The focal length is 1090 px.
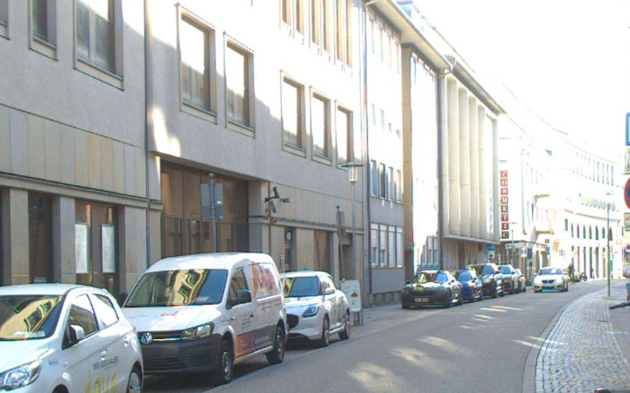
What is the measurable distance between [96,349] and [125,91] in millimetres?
11416

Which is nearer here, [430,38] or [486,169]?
[430,38]

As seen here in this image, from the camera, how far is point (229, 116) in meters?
27.4

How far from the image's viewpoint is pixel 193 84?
2552 centimetres

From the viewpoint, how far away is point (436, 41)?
60712mm

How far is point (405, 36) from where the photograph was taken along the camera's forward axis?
50300mm

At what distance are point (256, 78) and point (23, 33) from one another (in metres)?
12.8

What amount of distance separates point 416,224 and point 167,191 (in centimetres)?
2804

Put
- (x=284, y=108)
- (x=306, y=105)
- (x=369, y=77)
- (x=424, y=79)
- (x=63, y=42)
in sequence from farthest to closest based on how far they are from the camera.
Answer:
1. (x=424, y=79)
2. (x=369, y=77)
3. (x=306, y=105)
4. (x=284, y=108)
5. (x=63, y=42)

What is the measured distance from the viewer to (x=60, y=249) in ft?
60.5

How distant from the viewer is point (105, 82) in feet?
67.3

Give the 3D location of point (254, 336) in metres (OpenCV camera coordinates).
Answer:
(-0.93, 2.04, 16.66)

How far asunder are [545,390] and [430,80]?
43696mm

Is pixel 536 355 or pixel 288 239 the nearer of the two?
pixel 536 355

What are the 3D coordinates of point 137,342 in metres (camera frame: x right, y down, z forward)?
(-2.01, 1.59, 12.34)

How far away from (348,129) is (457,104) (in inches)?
897

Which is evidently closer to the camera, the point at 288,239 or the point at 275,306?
the point at 275,306

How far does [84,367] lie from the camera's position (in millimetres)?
10537

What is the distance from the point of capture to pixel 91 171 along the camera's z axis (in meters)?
19.7

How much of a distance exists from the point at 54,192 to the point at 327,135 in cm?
2013

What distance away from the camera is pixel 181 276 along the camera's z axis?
18130 mm

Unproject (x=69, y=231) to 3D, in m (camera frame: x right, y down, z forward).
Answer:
(-4.18, 0.58, 18.72)

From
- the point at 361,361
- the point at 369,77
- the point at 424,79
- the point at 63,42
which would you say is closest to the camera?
the point at 361,361
